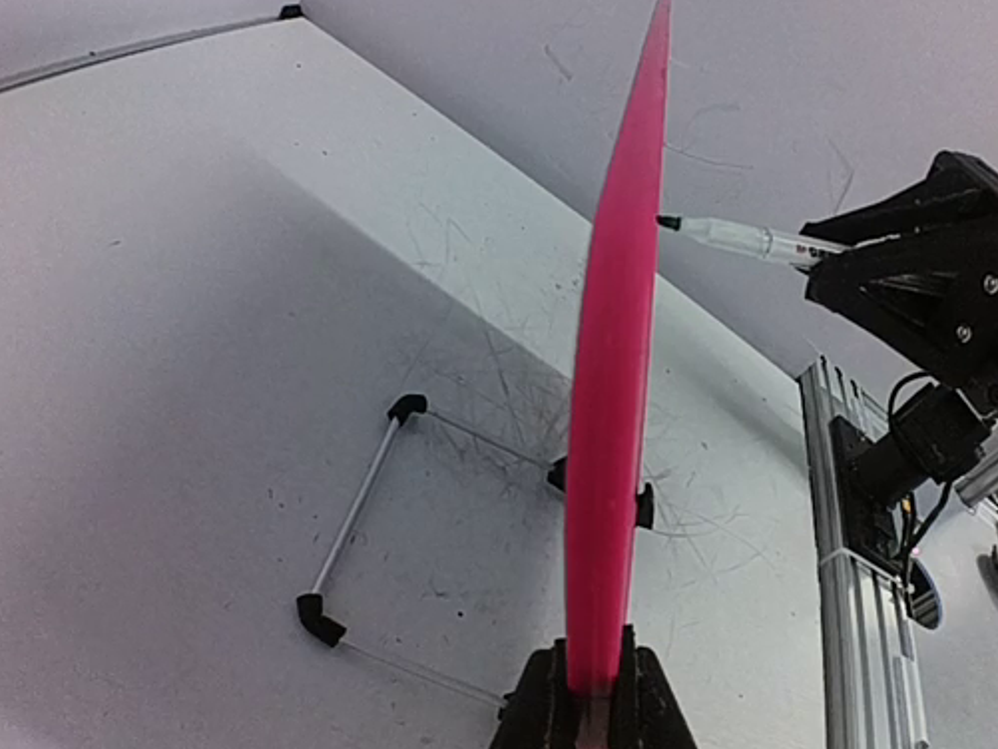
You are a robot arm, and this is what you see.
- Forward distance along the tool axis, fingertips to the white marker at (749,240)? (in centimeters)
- 13.0 cm forward.
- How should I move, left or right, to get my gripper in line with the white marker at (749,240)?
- Right, no doubt.
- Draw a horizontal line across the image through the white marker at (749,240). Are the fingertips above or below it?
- The fingertips appear below the white marker at (749,240) in the image.
